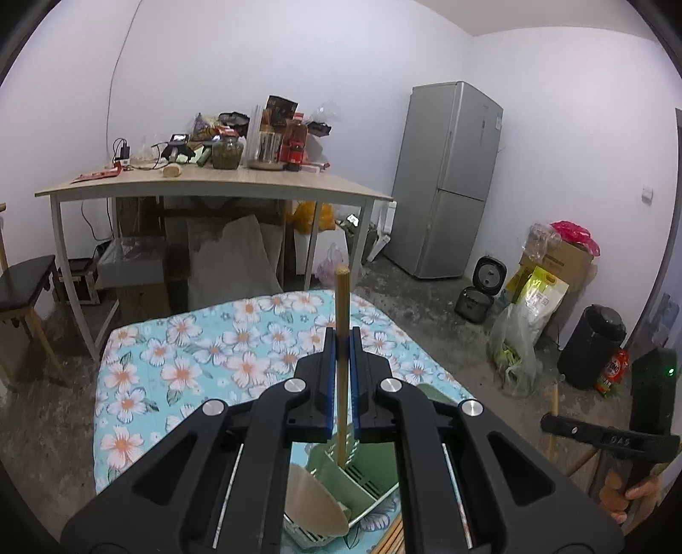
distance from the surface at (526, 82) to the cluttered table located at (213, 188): 2.56m
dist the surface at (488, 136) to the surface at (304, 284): 1.84m
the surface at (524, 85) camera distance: 1.44m
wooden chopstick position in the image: (341, 298)
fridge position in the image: (452, 179)
